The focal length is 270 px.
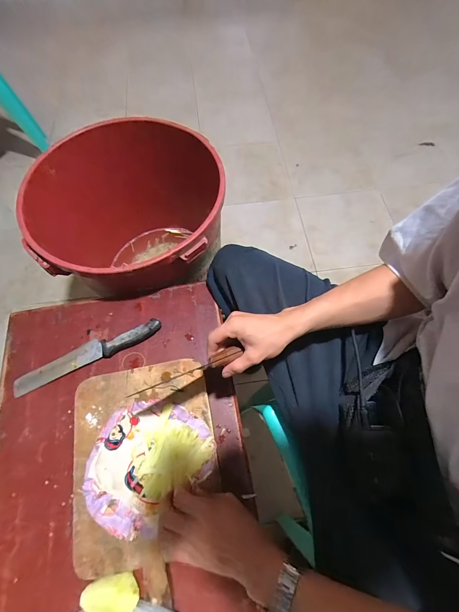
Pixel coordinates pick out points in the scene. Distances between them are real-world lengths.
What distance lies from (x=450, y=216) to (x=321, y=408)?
30.9cm

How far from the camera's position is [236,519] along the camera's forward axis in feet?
1.116

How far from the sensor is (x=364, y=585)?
347mm

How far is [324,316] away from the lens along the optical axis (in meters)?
0.385

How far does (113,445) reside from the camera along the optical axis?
1.490ft

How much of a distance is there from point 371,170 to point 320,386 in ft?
4.699

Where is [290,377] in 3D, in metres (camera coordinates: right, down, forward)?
(0.104, 0.121, 0.464)

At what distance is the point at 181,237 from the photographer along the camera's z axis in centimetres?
102.9

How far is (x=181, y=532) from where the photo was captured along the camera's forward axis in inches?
13.08

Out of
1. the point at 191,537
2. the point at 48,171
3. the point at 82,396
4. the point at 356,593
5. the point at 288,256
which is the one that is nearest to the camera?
the point at 356,593

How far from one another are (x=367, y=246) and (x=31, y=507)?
1.276 m

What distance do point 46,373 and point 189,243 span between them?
375mm

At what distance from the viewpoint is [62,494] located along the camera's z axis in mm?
460

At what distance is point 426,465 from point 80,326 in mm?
627

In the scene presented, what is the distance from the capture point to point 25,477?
0.470m

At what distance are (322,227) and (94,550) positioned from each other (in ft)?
4.007

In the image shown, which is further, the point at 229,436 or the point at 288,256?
the point at 288,256

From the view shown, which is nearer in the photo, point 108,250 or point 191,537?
point 191,537

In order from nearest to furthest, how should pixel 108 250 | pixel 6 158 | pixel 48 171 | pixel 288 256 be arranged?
pixel 48 171
pixel 108 250
pixel 288 256
pixel 6 158

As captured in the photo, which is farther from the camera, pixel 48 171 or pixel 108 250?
pixel 108 250

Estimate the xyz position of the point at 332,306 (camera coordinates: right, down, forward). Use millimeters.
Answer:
(147, 1, 387)

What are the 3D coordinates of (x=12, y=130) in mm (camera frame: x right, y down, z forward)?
(-1151, -928, 1436)

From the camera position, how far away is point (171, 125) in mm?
670
